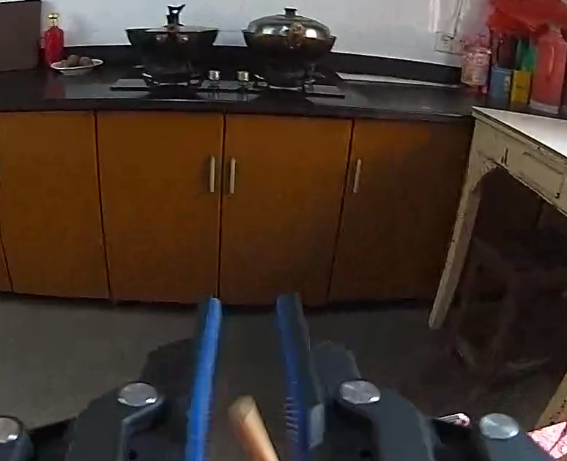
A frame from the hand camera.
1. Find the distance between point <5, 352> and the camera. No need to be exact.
From where the picture was taken, point <5, 352> is about 1.2 meters away.
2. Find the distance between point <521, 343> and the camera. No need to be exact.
From where the picture was taken, point <521, 343> is about 1.3 meters away.
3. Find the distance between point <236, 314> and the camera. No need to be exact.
From where the picture was taken, point <236, 314> is about 1.6 meters away.
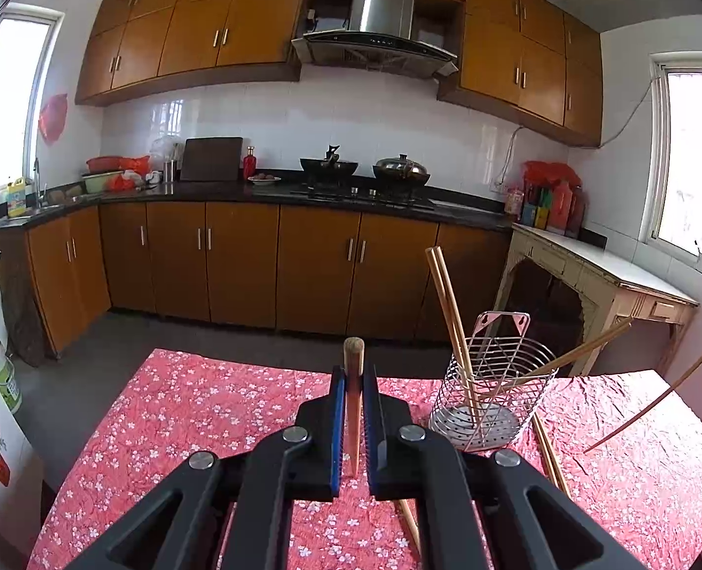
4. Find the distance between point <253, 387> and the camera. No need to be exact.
From where the picture was taken, point <253, 387> is about 0.4 meters away.
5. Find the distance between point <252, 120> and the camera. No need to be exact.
From where the picture was taken, point <252, 120> is about 1.7 meters away.
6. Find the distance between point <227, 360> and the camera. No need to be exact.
From where the picture was taken, point <227, 360> is about 1.4 meters away.
